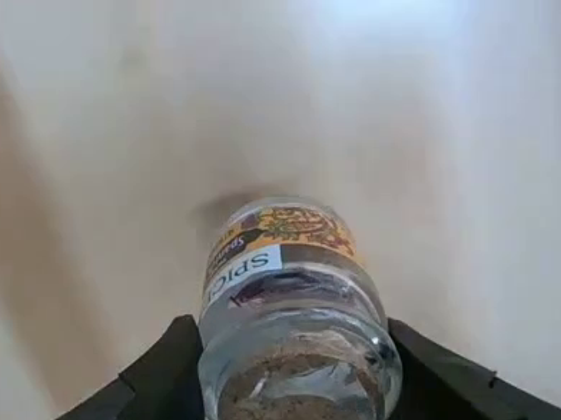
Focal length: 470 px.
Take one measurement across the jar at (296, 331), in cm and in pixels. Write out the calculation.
Real span: about 3.3 cm
Opposite edges: (201, 331), (387, 331)
Span in the image = 387 - 201 = 186 px
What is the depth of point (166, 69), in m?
0.146
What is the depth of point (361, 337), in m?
0.078
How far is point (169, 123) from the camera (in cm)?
15.2
